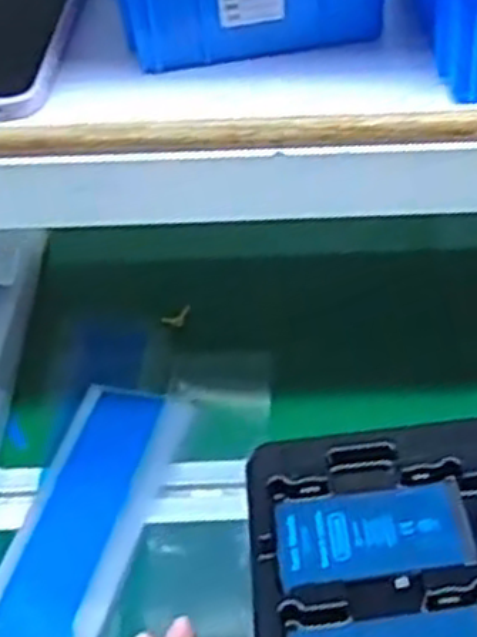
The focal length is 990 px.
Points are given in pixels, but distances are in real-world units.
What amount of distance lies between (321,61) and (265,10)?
0.142ft

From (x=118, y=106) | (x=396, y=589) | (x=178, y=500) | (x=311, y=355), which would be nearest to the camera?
(x=396, y=589)

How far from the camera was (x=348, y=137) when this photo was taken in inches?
17.31

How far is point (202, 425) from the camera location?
616 mm

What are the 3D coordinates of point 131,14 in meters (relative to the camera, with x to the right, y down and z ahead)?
(-0.048, -0.137, 0.448)

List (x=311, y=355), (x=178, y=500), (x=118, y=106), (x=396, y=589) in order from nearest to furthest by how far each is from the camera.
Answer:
(x=396, y=589)
(x=118, y=106)
(x=178, y=500)
(x=311, y=355)

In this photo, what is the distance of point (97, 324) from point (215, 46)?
0.876 feet

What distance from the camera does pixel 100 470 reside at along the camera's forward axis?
600 mm

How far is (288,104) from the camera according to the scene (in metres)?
0.486

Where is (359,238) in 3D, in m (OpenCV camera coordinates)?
(0.088, -0.058, 0.716)

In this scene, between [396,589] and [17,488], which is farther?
[17,488]

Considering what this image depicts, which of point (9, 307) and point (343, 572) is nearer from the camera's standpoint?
point (343, 572)

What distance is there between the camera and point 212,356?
0.660m

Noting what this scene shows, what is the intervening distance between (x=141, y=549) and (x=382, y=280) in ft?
0.794

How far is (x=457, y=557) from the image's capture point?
1.410ft

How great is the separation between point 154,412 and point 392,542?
0.743 feet

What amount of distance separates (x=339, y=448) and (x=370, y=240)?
279mm

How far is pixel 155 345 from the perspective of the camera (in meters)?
0.671

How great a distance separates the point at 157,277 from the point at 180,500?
18.4 cm

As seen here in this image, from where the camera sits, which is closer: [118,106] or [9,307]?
[118,106]

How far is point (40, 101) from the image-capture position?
446mm

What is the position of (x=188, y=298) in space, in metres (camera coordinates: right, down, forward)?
(-0.033, -0.014, 0.690)

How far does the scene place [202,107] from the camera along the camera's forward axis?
18.73 inches
